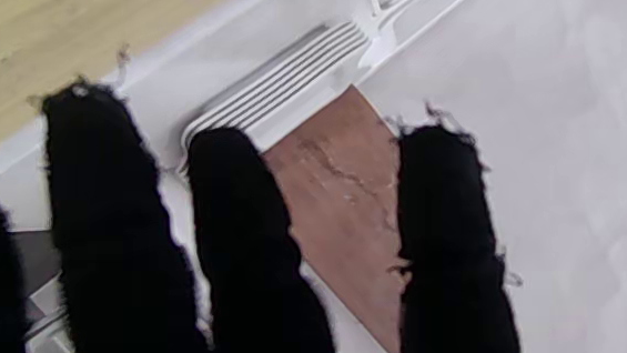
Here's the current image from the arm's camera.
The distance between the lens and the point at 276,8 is 63 cm.
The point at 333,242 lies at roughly 59 cm from the camera.
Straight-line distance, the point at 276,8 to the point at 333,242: 25 cm.
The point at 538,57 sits 75 cm from the camera.
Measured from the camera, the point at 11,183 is 51 cm away.
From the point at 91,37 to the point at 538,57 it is 55 cm.
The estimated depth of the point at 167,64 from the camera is 57 cm.
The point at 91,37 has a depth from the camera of 42 cm.
